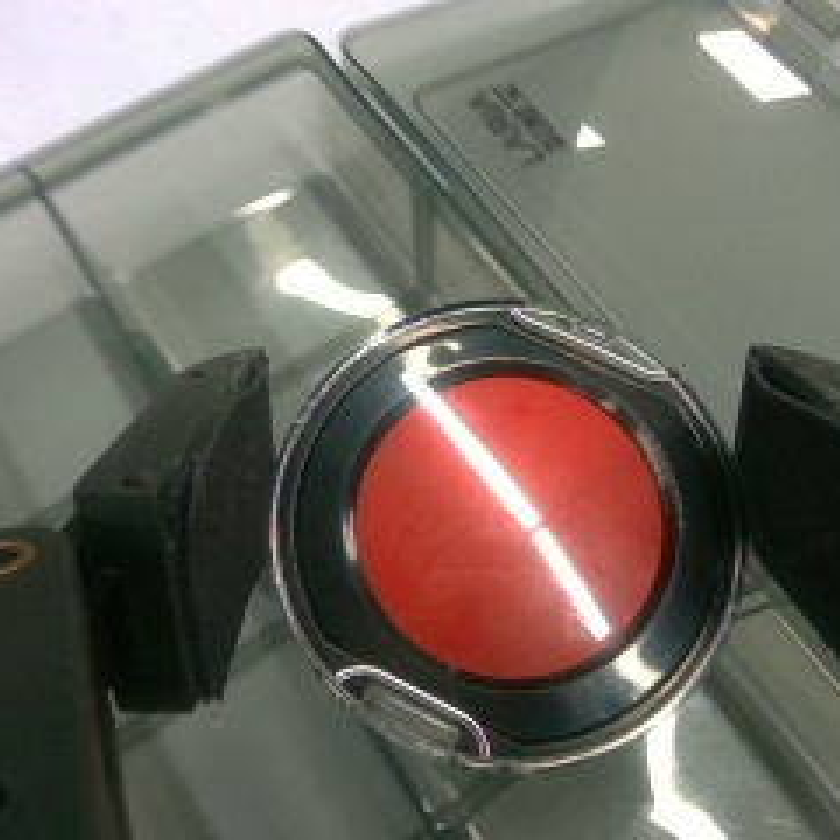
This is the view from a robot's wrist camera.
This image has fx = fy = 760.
What's the minimum gripper opening that fits around the round red-centred disc seen at (505, 505)? Reply in plain English.
36 mm, roughly.
